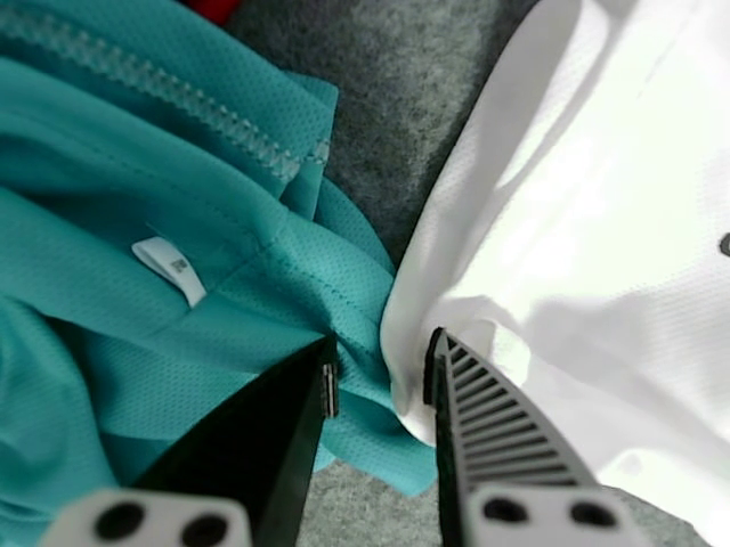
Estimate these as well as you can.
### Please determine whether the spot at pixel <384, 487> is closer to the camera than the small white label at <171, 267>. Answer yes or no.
no

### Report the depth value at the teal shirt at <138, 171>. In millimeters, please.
103 mm

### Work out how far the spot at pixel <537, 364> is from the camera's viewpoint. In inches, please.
5.5 in

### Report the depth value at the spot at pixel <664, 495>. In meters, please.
0.148 m

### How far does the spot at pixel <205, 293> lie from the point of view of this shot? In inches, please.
4.6 in

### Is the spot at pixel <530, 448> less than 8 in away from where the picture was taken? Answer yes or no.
yes

